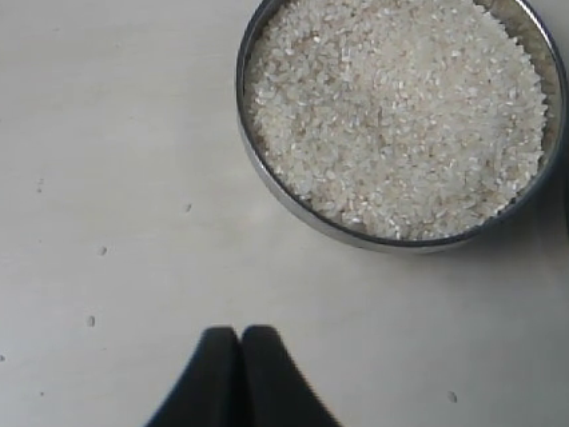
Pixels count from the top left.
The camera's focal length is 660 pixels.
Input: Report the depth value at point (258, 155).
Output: ~26.2 centimeters.
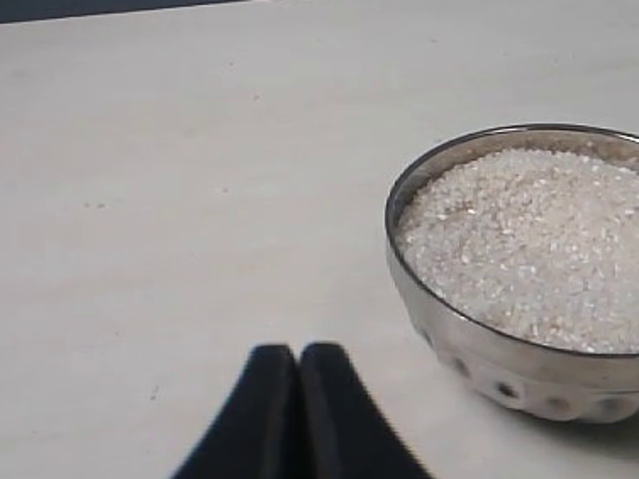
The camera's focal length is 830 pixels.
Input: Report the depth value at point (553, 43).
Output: ~57.8 centimeters.
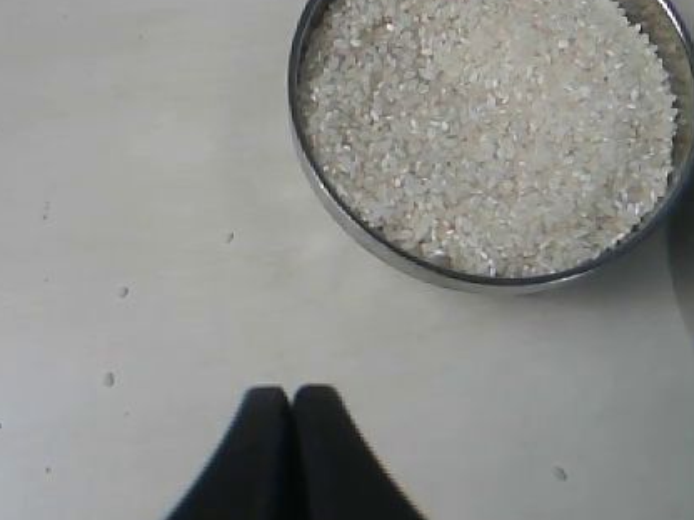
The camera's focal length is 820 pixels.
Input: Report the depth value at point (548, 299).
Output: ~32.8 centimeters.
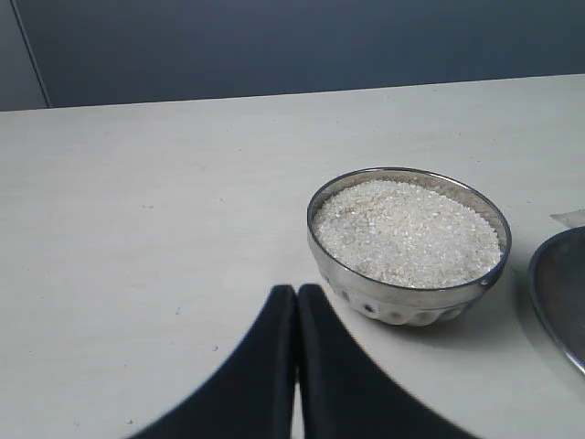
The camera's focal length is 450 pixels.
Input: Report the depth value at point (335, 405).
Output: ~6.5 centimeters.
